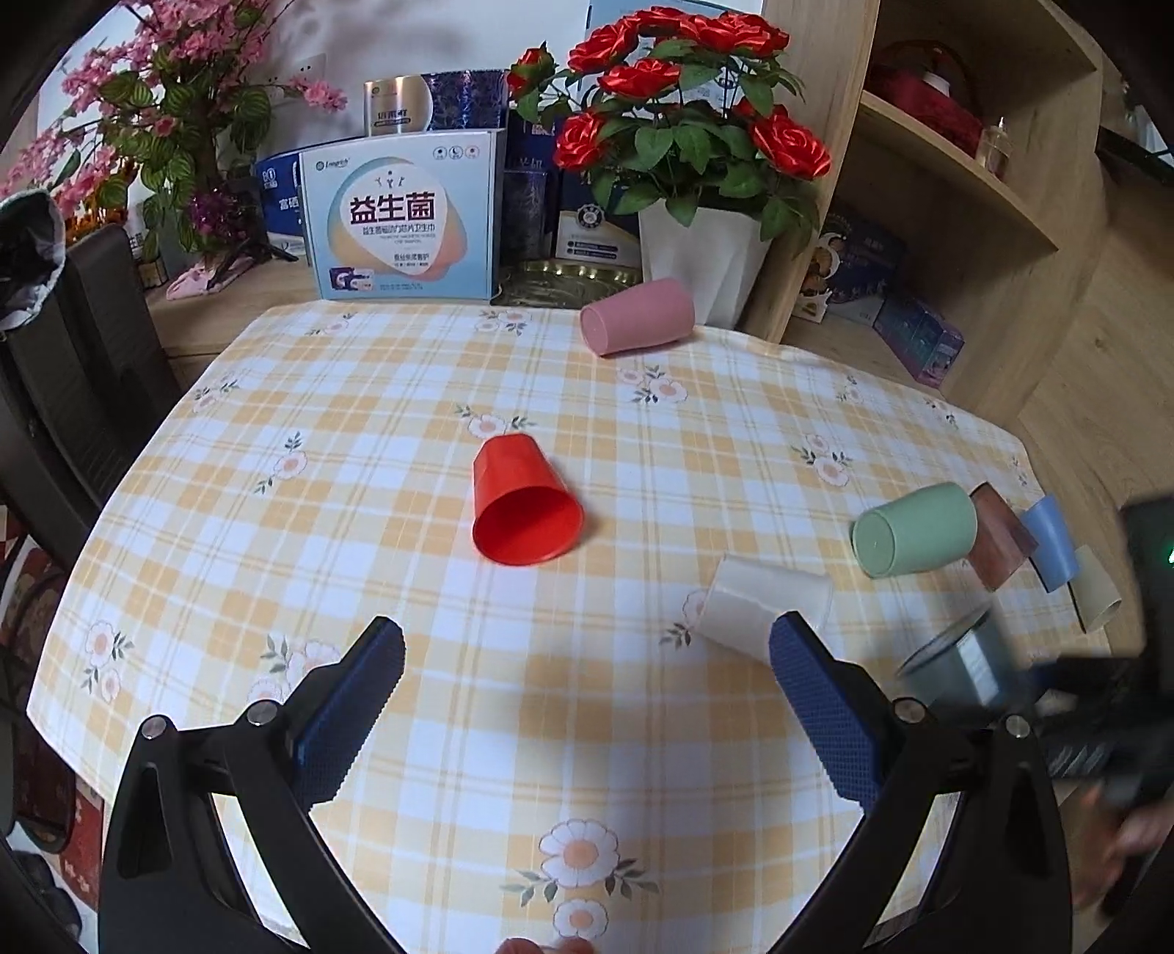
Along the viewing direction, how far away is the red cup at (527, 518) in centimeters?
29.4 centimetres
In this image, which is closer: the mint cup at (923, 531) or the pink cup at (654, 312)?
the mint cup
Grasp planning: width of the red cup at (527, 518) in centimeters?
6.0 centimetres
